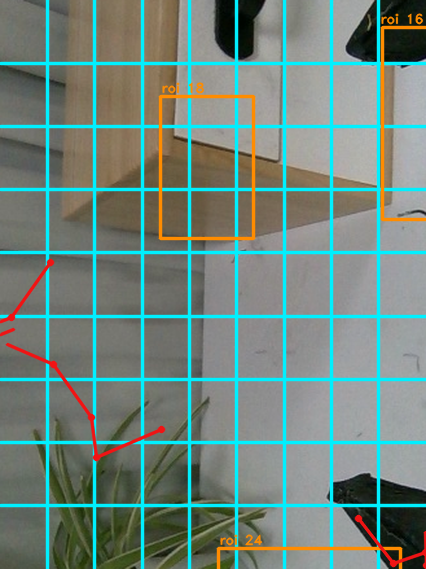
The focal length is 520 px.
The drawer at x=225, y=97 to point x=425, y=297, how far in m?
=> 0.207
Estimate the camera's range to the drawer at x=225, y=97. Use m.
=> 0.347
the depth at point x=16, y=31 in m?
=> 0.578
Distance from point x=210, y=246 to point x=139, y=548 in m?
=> 0.388
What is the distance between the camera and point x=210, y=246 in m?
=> 0.702
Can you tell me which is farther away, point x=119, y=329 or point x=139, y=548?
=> point x=119, y=329
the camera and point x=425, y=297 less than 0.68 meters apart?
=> Yep.
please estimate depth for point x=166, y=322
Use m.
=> 0.677
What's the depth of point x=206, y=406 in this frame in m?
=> 0.682
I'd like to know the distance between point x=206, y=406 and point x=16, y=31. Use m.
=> 0.487
